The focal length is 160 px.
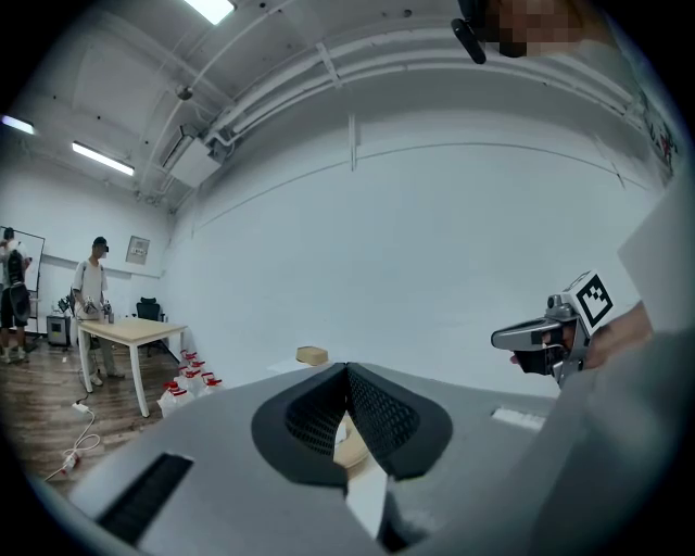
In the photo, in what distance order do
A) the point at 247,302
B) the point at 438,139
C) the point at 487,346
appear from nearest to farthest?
the point at 487,346, the point at 438,139, the point at 247,302

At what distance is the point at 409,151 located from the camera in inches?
34.90

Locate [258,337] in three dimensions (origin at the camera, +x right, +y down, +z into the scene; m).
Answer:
(-0.658, 0.431, 1.105)

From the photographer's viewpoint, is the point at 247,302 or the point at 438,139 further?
the point at 247,302

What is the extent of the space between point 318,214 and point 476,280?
39.71 inches

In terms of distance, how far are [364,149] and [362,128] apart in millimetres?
353

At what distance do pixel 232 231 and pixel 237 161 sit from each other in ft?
4.487

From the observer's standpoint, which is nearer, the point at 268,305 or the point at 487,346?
the point at 487,346

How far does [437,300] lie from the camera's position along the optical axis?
0.731 metres

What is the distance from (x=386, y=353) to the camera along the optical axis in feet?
2.561

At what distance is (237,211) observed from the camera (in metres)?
1.497

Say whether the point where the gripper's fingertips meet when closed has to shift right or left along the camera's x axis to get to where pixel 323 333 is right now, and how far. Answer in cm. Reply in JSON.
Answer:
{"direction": "left", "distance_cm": 14.8}

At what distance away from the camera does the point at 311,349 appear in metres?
0.816

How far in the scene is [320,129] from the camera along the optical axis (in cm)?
127.6

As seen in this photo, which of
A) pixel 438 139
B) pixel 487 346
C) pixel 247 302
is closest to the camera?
pixel 487 346

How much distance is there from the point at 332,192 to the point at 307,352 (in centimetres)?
100.6

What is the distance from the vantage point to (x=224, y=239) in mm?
1503

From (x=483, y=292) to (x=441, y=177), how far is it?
0.684 m

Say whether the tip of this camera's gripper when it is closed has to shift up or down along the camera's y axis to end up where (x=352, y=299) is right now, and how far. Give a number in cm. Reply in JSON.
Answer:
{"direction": "down", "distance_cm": 5.4}

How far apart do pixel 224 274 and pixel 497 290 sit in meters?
2.089

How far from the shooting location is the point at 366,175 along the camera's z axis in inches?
38.43

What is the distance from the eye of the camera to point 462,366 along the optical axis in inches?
25.04

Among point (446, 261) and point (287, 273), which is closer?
point (446, 261)

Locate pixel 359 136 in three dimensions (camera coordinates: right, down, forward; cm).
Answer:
(10.5, -118.8, 110.2)

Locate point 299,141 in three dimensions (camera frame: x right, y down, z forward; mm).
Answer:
(-493, -1419, 1359)

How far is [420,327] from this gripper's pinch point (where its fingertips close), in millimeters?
743

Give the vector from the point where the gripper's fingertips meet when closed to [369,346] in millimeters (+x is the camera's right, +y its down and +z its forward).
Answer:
(109, 298, 706)
